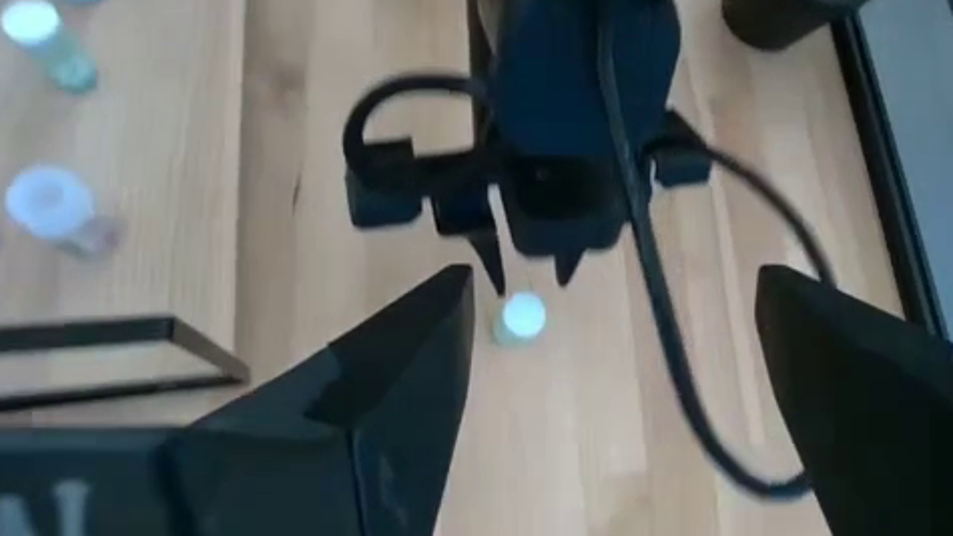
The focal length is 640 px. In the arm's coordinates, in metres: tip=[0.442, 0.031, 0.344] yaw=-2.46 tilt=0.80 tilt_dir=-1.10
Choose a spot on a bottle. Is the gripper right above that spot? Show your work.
Bottle: pixel (520, 316)
Where the gripper would land: (449, 431)
Offset right in the image ≈ 0.035 m
Offset up in the image ≈ 0.066 m
Image right, in the arm's axes = (cos(yaw), sin(yaw)) = (cos(-2.46), sin(-2.46)) = (-0.777, -0.630)
Image up, in the arm's axes = (-sin(yaw), cos(yaw)) = (0.630, -0.777)
Move = offset right × image right + offset up × image up = 0.035 × (-0.777, -0.630) + 0.066 × (0.630, -0.777) = (0.014, -0.073) m
Goal = tip + move = (0.442, 0.031) + (0.014, -0.073) = (0.456, -0.042) m
Distance to move = √(0.014² + (-0.073)²) = 0.074 m
Lined up (within 0.02 m)? 0.074 ≥ 0.02, so no
